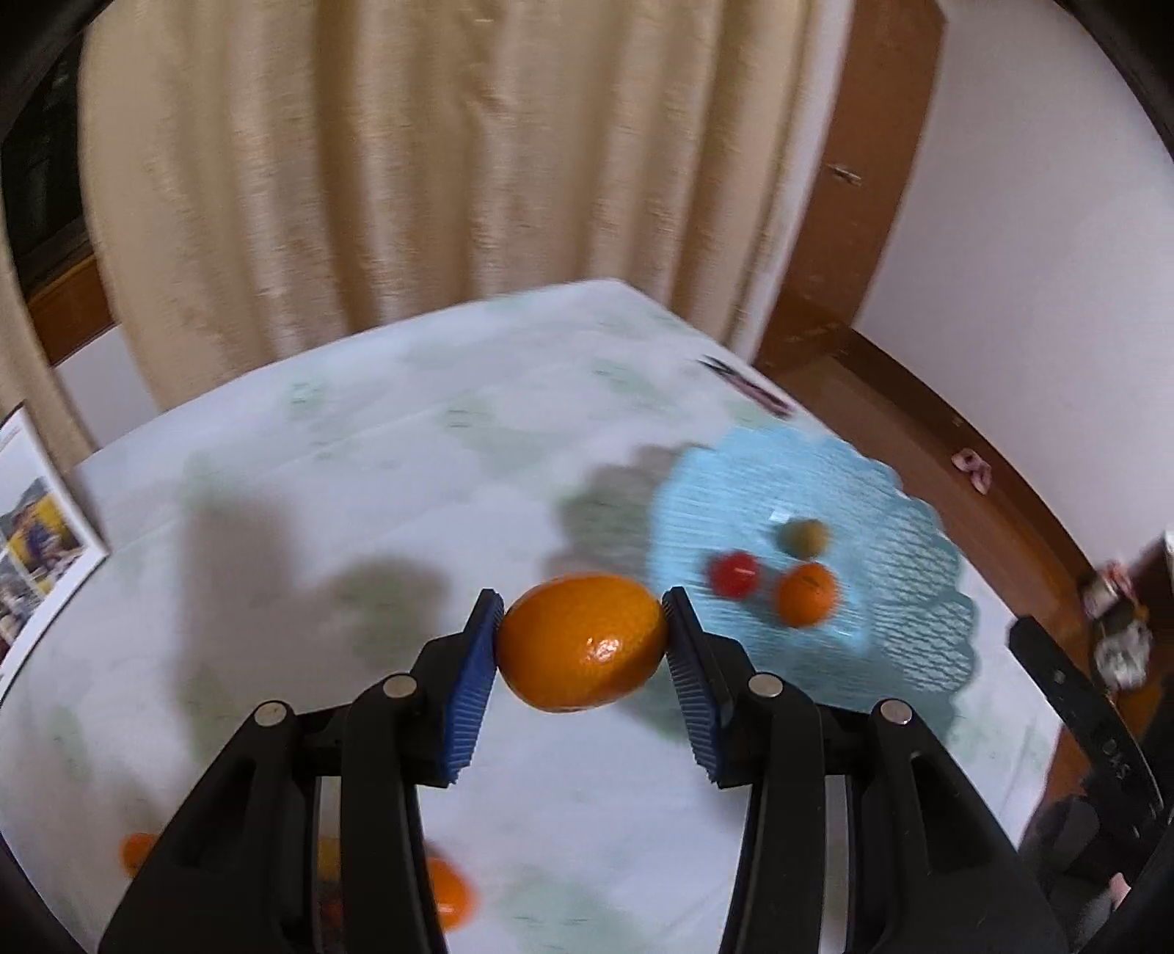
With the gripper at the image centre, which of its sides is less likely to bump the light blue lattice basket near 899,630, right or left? Left.
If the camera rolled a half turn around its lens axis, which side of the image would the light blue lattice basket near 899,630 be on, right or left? Left.
